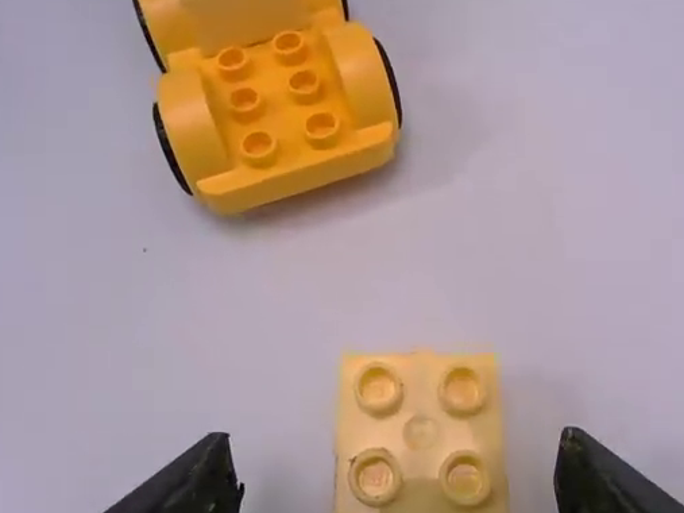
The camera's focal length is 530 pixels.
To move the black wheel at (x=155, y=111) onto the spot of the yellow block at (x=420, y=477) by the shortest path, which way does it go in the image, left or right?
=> right
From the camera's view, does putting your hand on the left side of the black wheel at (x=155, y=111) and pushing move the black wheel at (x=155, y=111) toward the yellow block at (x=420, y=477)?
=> yes
